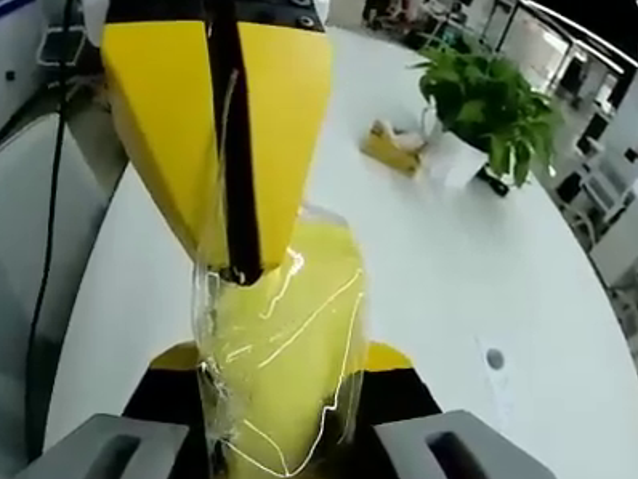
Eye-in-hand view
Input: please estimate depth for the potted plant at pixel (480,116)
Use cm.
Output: 55.9cm
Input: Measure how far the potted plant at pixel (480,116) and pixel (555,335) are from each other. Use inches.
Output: 18.4in
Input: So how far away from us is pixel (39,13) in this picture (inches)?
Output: 42.5in
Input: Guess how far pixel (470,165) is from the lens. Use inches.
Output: 27.2in
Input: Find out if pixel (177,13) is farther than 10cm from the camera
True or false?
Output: False
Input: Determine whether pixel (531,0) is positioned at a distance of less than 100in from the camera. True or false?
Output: False
